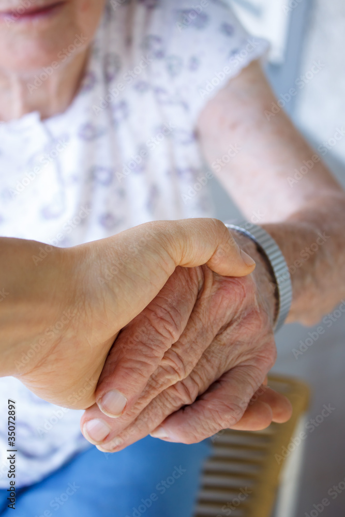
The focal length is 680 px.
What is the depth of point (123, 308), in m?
0.305
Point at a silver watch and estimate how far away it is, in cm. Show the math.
Pixel: (274, 265)
Edges: (248, 221), (288, 313)
Apparent span = sqrt((288 - 248)**2 + (313 - 221)**2) = 100 px
True span ~ 5.8 cm
Distance from the camera = focal length * true span / apparent span = 680 * 5.8 / 100 = 39.4 cm
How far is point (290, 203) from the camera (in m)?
0.453
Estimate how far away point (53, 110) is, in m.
0.457
